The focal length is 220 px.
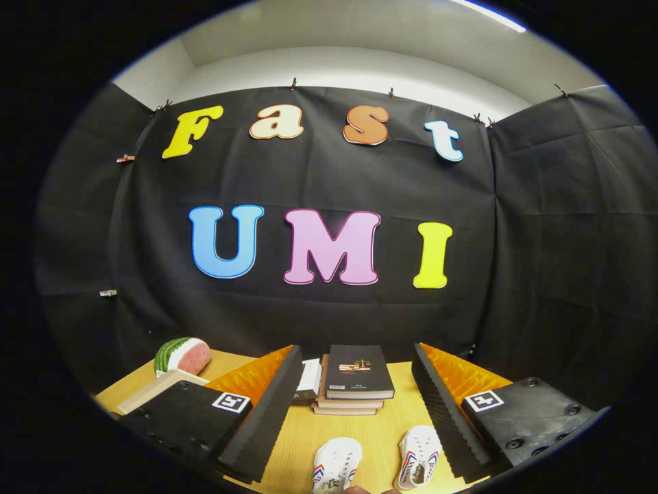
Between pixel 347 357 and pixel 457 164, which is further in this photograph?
pixel 457 164

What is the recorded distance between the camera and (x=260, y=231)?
0.872m

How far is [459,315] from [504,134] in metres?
1.222

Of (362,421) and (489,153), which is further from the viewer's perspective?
(489,153)

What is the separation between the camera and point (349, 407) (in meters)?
0.421

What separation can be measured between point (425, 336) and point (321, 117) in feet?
4.160

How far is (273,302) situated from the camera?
0.863m

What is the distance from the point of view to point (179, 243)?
849mm

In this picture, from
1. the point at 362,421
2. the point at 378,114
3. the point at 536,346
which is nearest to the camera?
the point at 362,421

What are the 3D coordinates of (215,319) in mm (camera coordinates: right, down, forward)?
(-503, 345, 840)

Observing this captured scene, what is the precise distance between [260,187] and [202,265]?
44.7 centimetres

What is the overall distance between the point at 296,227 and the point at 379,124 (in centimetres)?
69.0

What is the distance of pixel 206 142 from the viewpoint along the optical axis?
2.823ft

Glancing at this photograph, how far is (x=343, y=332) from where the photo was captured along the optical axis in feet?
2.848

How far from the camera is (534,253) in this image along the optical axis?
68.8 cm

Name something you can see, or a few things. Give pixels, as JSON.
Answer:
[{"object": "watermelon slice", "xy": [183, 355]}, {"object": "wooden table", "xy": [356, 429]}]

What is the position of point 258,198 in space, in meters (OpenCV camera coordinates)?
(-0.293, -0.226, 0.876)

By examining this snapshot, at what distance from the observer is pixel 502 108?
103.9 cm
